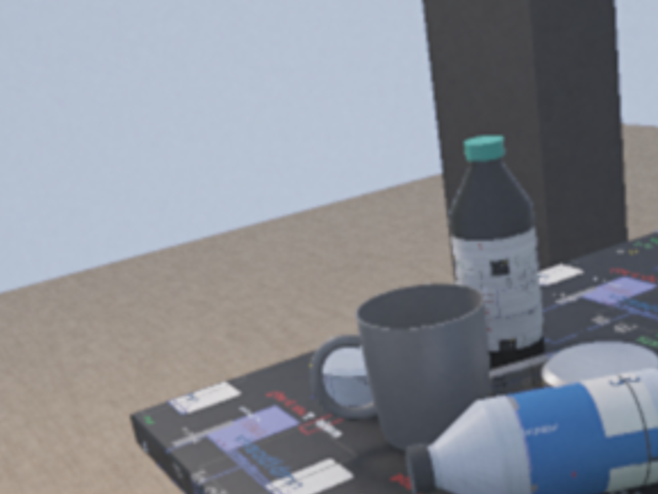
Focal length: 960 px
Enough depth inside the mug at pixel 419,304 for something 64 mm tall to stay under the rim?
Yes

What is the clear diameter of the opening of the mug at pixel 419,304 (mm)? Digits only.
89

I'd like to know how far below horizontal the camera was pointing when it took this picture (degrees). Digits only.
15

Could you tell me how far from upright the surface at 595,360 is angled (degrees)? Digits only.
90

